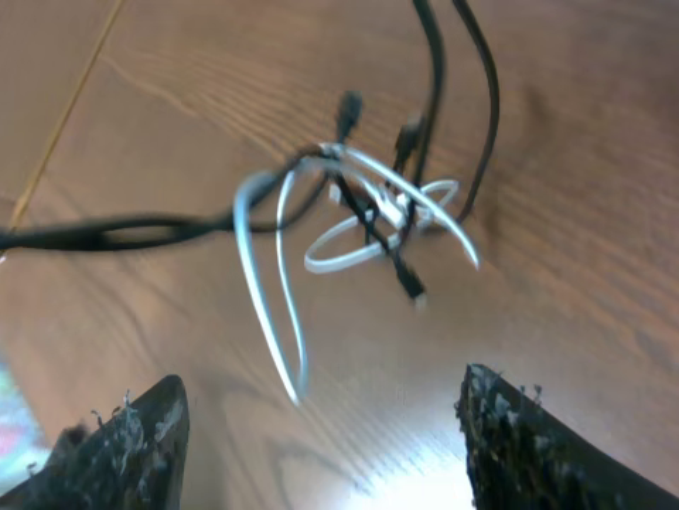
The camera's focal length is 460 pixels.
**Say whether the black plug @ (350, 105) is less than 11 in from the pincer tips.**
No.

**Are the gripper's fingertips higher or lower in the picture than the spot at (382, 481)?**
Higher.

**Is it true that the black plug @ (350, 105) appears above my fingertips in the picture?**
Yes.

